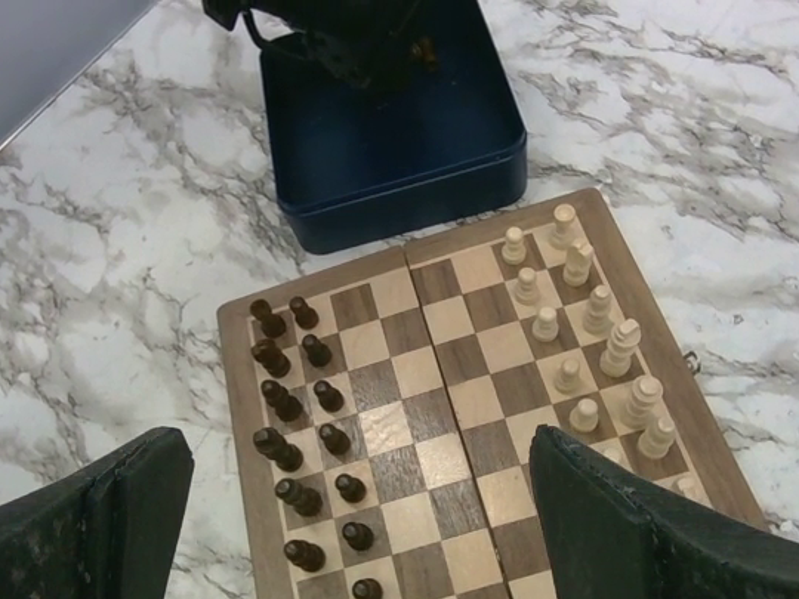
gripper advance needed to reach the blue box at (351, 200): 0.296 metres
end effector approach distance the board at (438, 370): 0.181 metres
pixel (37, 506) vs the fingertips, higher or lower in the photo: lower
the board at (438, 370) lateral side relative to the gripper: right
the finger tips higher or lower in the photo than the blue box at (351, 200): lower
